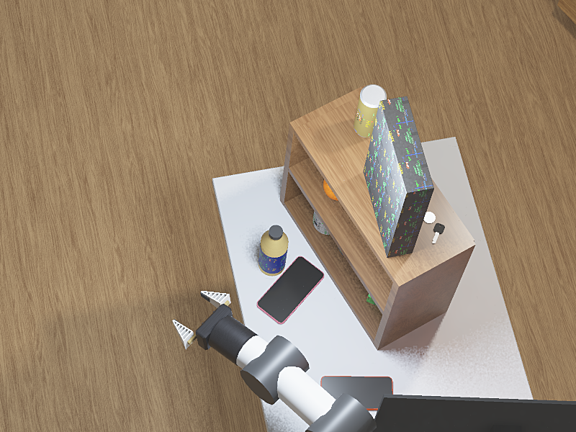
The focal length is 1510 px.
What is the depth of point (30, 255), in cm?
412.7
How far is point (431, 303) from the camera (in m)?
3.203
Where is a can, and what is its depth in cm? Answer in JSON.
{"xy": [368, 109], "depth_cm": 297.9}
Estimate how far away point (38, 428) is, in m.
3.927
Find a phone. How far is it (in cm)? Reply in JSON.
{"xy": [290, 290], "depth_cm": 332.7}
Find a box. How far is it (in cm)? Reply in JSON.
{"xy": [397, 176], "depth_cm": 275.4}
